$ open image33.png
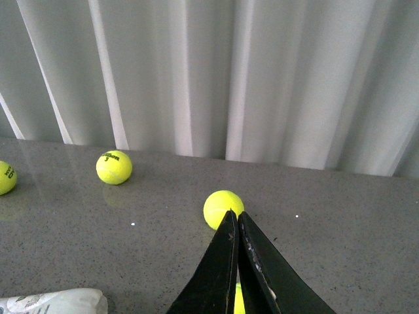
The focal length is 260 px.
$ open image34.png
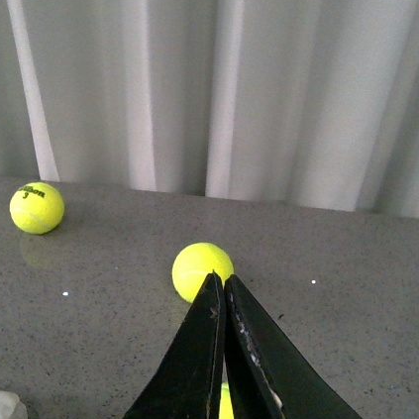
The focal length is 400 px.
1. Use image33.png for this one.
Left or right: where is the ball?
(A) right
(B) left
B
